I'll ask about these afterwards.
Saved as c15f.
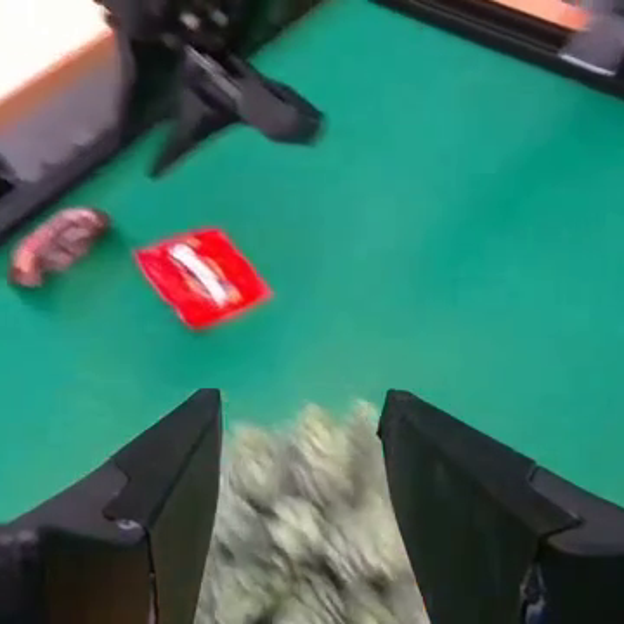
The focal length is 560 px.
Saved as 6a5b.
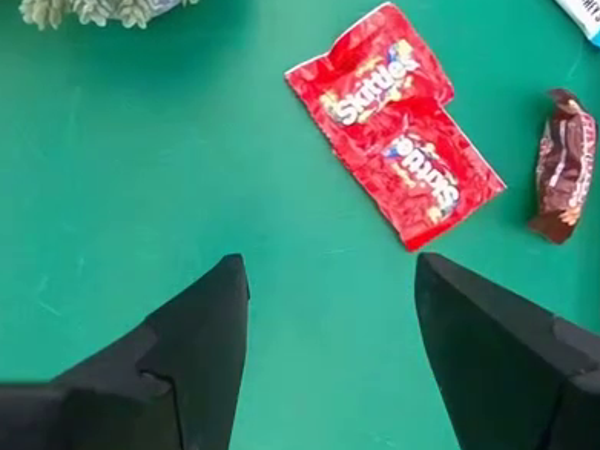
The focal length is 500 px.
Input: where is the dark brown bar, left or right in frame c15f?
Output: left
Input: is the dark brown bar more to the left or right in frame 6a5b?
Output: right
